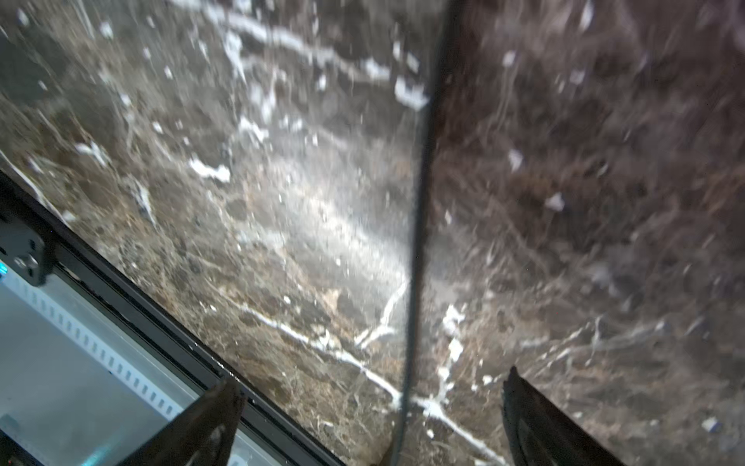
Operator: How far sideways must you move the gripper to be aligned with the strap at pixel (417, 226)?
Robot: 0.027m to the right.
Operator: What advance is still needed to bring the fingertips level with the strap at pixel (417, 226)?
Robot: 0.075m.
